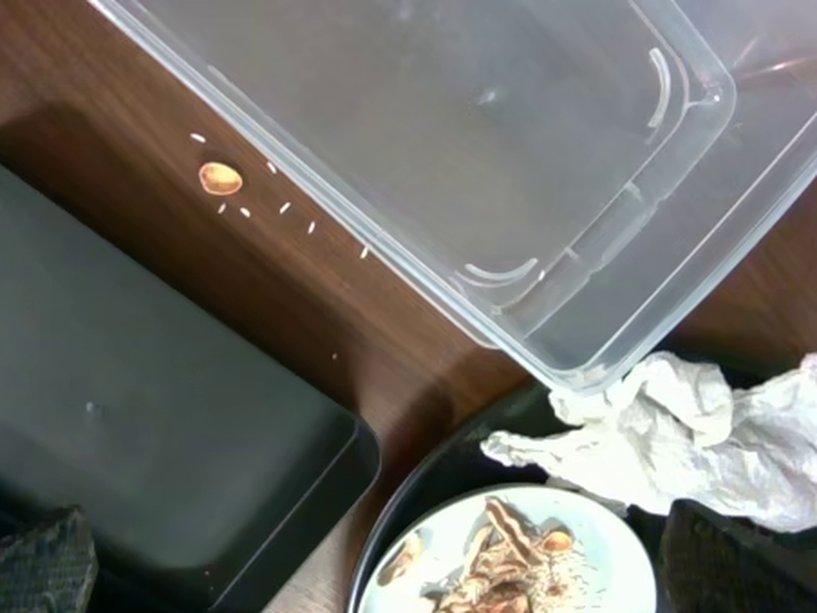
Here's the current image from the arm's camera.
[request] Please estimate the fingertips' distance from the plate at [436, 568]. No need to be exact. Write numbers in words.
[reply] Eleven inches.
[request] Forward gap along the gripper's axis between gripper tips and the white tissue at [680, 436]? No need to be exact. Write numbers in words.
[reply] Seven inches.
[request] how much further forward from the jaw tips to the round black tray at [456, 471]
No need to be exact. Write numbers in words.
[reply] Eight inches.
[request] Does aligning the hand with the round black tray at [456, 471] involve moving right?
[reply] Yep.
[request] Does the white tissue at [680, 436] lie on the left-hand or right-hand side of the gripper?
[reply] Right.
